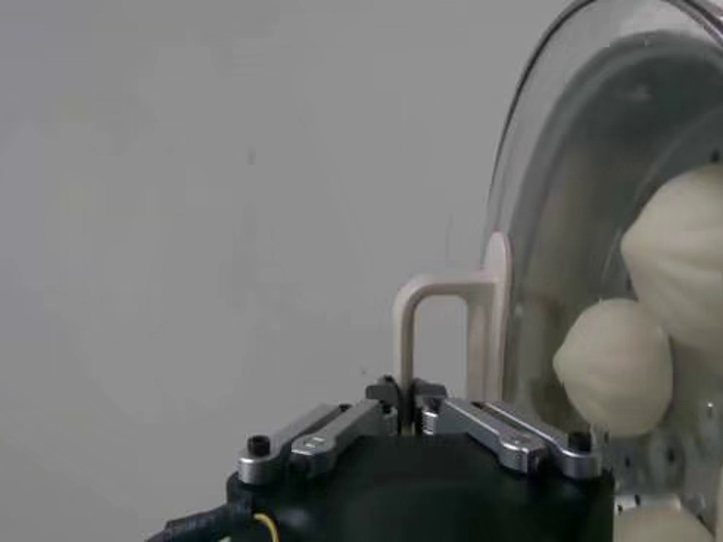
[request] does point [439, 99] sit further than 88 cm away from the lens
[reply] no
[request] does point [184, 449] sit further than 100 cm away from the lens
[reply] no
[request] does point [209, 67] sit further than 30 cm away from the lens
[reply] yes
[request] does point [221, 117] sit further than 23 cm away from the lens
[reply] yes
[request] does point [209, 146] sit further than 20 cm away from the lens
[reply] yes
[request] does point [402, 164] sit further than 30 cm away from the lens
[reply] yes
